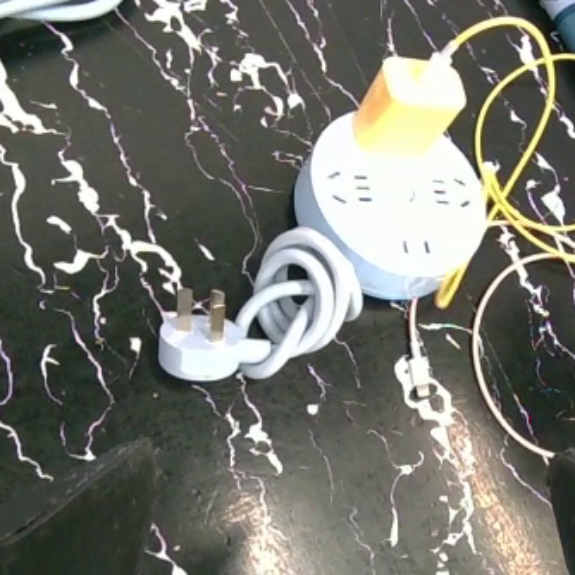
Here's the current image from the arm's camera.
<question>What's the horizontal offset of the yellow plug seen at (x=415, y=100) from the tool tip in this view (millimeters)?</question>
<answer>24mm right.</answer>
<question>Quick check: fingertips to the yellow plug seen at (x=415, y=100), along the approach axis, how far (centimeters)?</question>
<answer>Around 22.1cm.</answer>
